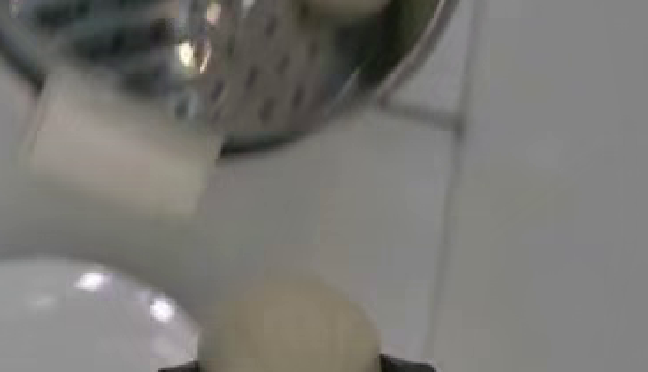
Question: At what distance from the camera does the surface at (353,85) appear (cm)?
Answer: 38.1 cm

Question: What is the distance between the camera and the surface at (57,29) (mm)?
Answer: 305 mm

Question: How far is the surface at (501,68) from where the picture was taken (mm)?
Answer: 650 mm

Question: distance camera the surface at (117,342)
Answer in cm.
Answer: 42.7 cm

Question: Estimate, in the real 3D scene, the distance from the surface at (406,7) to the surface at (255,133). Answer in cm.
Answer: 12.8 cm

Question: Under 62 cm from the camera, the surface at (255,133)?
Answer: yes

